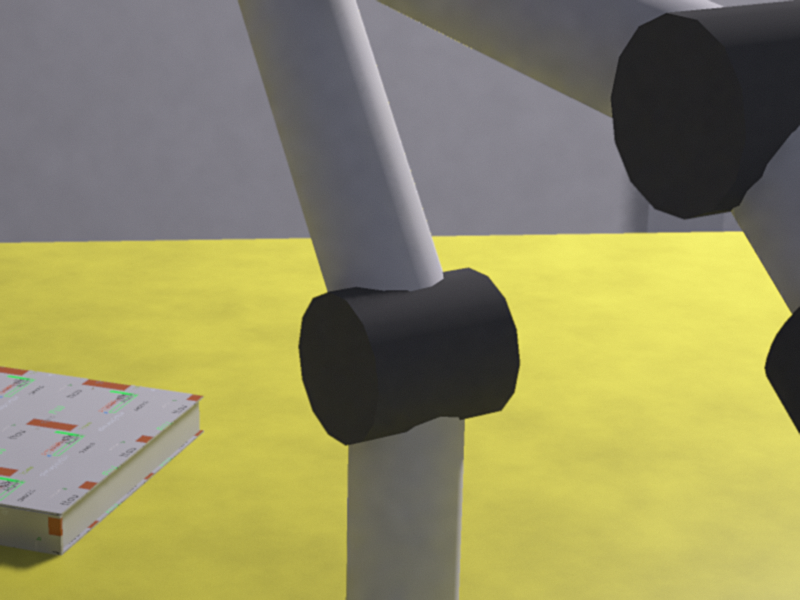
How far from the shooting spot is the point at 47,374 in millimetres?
1069

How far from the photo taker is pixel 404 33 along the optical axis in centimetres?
332.5

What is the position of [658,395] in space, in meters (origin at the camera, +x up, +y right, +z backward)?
(-0.055, 0.149, -1.118)

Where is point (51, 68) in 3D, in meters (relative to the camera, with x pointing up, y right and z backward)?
(0.408, -0.614, -3.410)

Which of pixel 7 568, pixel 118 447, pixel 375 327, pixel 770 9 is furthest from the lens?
pixel 118 447

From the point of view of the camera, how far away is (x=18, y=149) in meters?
3.46

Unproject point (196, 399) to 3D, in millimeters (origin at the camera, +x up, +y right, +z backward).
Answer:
(-53, -109, -1038)

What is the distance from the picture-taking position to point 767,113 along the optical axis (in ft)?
1.71

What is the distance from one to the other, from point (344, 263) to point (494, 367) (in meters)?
0.07

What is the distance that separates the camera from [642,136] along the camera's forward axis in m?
0.55

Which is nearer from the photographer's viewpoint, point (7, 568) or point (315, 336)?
point (315, 336)

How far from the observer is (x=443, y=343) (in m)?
0.70

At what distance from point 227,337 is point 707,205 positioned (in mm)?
690

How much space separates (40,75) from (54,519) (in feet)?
8.56

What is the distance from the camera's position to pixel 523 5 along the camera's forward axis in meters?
0.61

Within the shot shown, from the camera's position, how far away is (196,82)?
3391 millimetres

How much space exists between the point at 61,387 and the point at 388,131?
0.38m

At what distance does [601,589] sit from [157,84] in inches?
103.13

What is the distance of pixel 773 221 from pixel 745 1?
110.38 inches

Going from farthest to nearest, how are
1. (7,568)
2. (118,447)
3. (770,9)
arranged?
1. (118,447)
2. (7,568)
3. (770,9)

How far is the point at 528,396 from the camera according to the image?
1.11m

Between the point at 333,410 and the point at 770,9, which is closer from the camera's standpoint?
the point at 770,9

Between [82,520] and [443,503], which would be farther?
[82,520]
